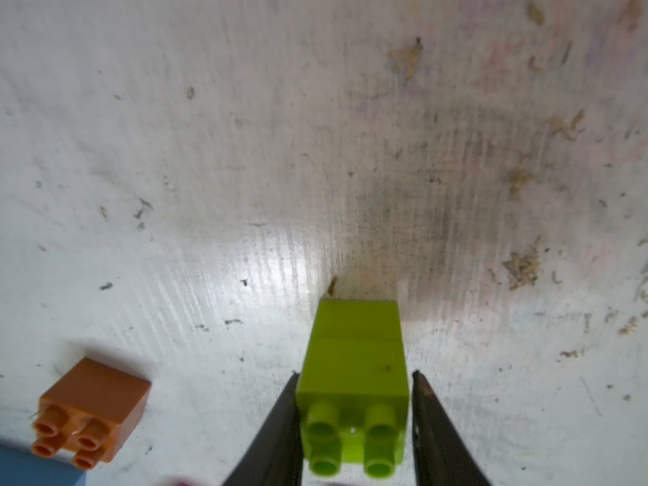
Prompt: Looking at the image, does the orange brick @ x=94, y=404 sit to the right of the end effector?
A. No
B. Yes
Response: A. No

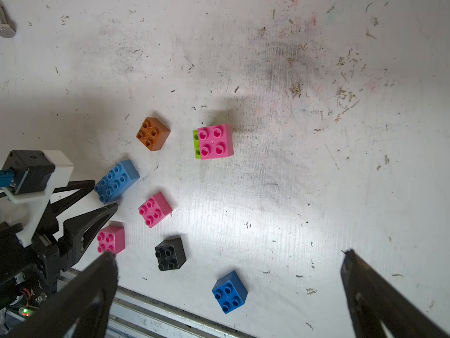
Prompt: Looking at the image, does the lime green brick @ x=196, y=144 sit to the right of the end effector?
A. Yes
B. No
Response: B. No

